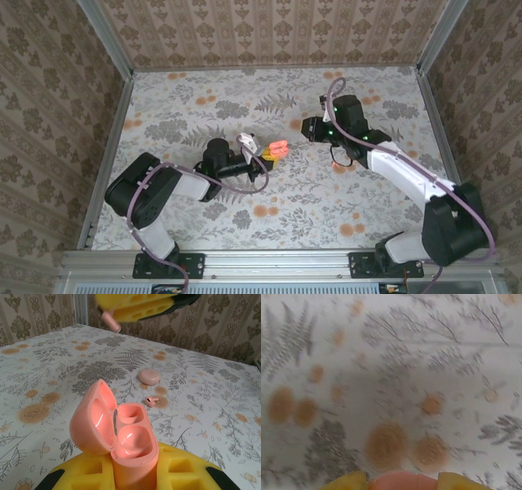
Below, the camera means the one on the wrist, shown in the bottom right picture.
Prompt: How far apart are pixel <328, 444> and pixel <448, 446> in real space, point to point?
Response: 0.121 m

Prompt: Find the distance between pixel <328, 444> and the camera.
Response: Approximately 0.347 m.

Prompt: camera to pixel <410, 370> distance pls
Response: Looks like 0.313 m.

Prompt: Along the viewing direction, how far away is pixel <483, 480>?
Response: Close to 0.259 m.

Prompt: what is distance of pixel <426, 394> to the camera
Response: Depth: 0.299 m.

